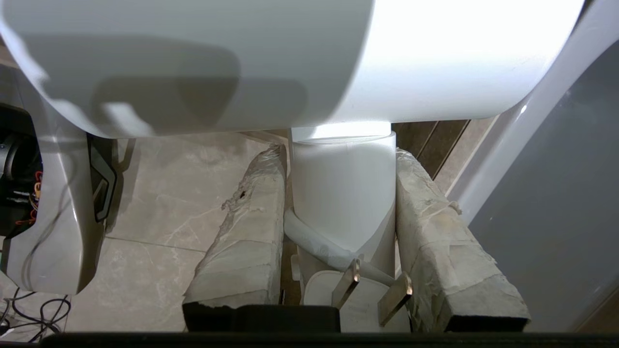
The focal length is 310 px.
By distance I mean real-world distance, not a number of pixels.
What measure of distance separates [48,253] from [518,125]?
2.380 ft

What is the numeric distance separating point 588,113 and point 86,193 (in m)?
0.697

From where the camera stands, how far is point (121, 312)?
2.685ft

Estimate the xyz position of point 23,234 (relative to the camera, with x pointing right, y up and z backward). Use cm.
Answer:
(-47.1, -9.7, -50.5)

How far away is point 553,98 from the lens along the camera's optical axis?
32.1cm

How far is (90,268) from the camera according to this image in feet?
1.904

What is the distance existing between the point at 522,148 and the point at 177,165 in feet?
2.046

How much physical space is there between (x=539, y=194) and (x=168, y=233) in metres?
0.737

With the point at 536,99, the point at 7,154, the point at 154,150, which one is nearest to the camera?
the point at 536,99

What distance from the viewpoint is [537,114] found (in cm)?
32.9

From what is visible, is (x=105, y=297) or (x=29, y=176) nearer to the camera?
(x=29, y=176)

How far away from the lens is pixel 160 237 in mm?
748

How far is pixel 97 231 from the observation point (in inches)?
21.61

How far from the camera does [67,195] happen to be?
1.591ft

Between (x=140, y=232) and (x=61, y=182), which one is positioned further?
(x=140, y=232)

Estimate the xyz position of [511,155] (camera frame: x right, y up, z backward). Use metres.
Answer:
(0.225, 0.022, -0.347)

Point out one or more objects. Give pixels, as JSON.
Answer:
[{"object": "dangling plug", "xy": [358, 295]}]

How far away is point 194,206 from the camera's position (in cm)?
73.9
